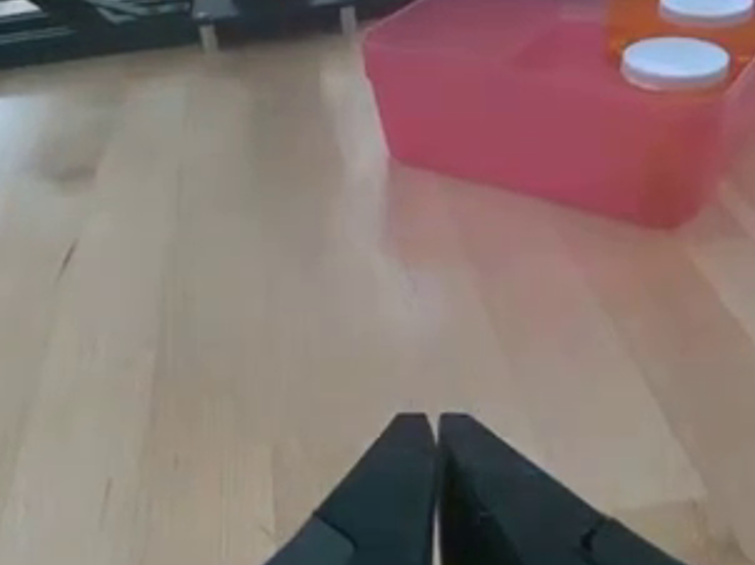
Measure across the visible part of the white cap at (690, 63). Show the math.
True size ≈ 4.6 cm
Edge pixels: (621, 63), (728, 63)
Size in pixels = 728 − 621 = 107 px
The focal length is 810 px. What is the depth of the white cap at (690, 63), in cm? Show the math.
Distance from the camera = focal length × true size ÷ size in pixels = 810 × 4.6 ÷ 107 = 34.8 cm
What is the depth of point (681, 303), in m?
0.340
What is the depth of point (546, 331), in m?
0.333
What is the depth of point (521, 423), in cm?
29.3
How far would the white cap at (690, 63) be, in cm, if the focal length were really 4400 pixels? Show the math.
Distance from the camera = focal length × true size ÷ size in pixels = 4400 × 4.6 ÷ 107 = 189.2 cm
